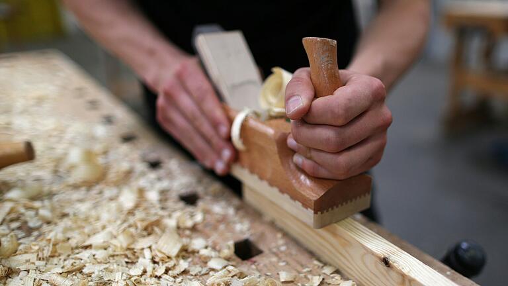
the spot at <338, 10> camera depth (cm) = 84.4
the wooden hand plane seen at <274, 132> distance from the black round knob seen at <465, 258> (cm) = 22.0
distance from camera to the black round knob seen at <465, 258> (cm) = 54.7
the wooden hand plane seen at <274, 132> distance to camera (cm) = 57.0
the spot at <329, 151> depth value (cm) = 51.6
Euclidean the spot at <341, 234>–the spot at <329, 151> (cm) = 8.0
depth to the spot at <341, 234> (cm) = 53.3
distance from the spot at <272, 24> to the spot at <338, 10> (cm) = 10.1
